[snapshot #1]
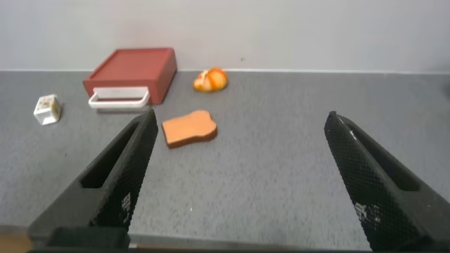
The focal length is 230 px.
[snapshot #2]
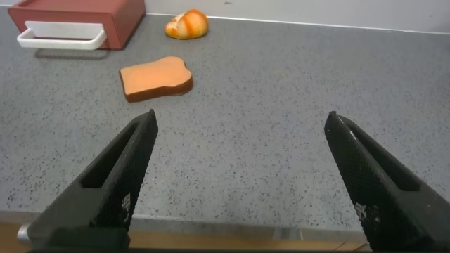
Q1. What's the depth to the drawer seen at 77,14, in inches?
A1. ~17.1 inches

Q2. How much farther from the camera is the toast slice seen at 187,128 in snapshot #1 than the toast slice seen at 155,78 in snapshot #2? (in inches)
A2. 5.0 inches

